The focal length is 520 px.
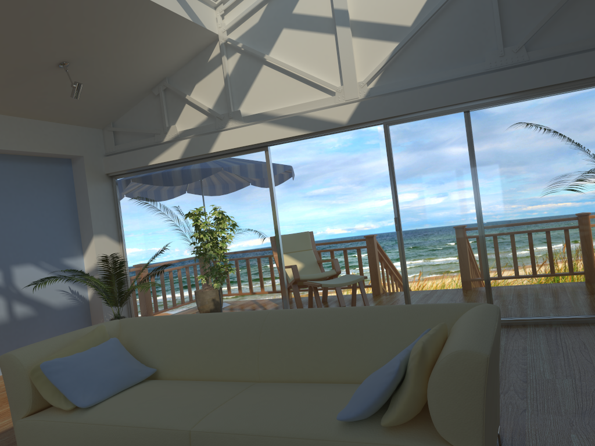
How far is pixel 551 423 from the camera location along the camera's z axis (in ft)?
8.33

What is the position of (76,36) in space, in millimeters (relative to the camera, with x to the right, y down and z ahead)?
(-1963, -1654, 4575)

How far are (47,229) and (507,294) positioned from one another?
4.79m

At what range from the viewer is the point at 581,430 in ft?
7.95

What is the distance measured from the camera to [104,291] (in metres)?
5.27

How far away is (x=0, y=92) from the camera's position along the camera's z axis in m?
4.80

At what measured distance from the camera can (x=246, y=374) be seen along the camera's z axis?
2.76 m

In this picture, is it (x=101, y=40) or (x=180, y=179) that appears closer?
(x=101, y=40)

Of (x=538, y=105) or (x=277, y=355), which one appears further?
(x=538, y=105)

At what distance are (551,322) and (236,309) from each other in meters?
3.17

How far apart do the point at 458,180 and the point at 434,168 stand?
0.24m

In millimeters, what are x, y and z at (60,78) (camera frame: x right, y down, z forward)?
(-2311, -1406, 5016)

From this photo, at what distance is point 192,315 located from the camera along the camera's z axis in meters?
3.12

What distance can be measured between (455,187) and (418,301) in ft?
3.68

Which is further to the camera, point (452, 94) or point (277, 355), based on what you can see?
point (452, 94)

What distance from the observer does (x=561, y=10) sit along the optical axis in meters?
4.29

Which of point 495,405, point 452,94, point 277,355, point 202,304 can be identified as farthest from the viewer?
point 202,304

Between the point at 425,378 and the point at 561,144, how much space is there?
10.8 ft

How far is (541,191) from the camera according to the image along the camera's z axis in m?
4.39

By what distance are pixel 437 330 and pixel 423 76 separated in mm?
3233

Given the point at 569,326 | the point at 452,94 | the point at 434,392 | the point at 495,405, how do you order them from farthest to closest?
the point at 452,94 → the point at 569,326 → the point at 495,405 → the point at 434,392

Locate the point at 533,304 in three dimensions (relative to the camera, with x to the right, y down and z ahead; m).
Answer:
(2.04, 0.70, 4.47)

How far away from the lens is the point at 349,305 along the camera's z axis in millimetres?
6537
